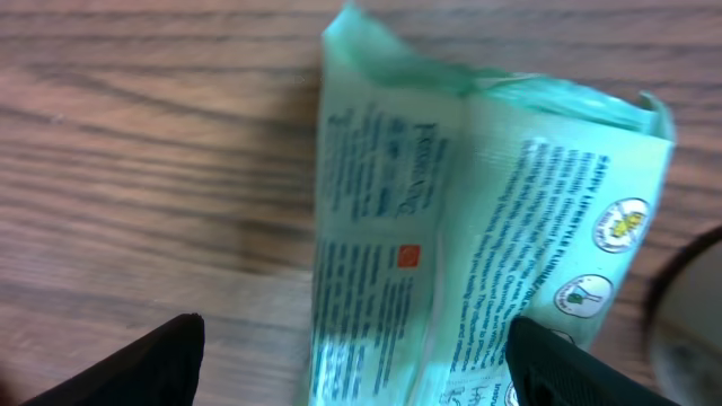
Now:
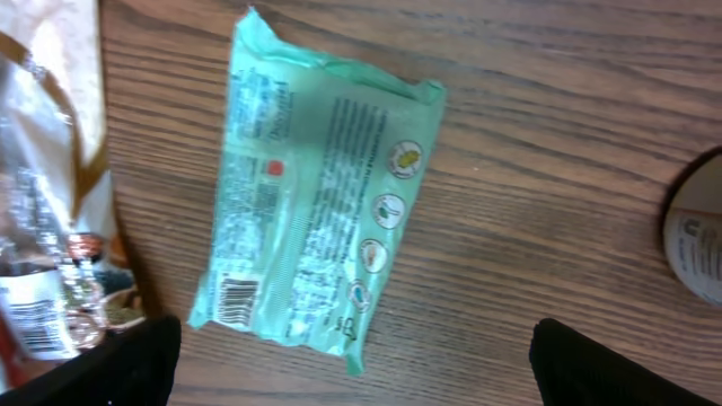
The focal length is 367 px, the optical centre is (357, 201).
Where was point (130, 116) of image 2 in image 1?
out of view
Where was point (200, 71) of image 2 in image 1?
[26, 161]
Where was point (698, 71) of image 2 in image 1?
[687, 124]
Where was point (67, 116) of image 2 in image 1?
out of view
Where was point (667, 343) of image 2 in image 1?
out of view
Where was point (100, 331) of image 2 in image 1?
out of view
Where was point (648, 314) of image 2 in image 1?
out of view
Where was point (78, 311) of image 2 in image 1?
out of view
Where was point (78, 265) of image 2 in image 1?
out of view
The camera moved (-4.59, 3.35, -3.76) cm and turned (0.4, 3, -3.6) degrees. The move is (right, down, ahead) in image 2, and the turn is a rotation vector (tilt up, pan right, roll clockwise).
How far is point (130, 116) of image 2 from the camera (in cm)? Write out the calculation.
In image 1: out of view, so can't triangulate
Depth: about 15.2 cm
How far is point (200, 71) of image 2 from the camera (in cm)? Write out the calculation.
In image 1: (26, 161)
Lens distortion: small
Corrected for the turn = (26, 161) rotated by (-0.4, -3, 3.6) degrees = (-7, 139)
Disparity in x = -7 - 200 = -207 px
Pixels from centre = -7 - 357 = -364 px
Depth = (focal length * move right - pixels from centre * move ahead) / disparity = (367 * (-4.59) - (-364) * (-3.76)) / (-207) = (-1684.53 - 1368.64) / (-207) = -3053.17 / (-207) = 14.7 cm
